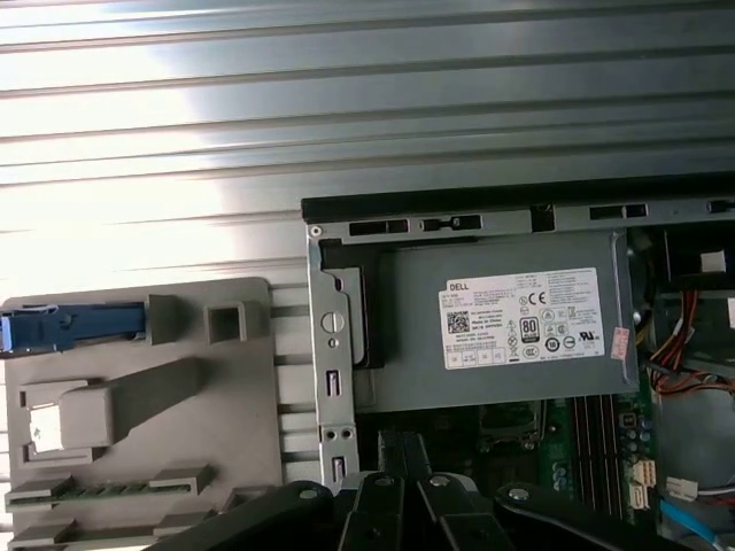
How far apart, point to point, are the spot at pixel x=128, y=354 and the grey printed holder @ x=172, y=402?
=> 7.5cm.
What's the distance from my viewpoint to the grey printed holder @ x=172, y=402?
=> 32.1cm.
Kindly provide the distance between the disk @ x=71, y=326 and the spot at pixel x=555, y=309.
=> 25.7cm.
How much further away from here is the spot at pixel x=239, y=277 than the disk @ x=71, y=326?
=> 12.2cm.
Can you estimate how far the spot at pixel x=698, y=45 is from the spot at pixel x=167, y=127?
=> 45.8cm.
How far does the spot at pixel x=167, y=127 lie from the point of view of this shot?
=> 38.0cm.
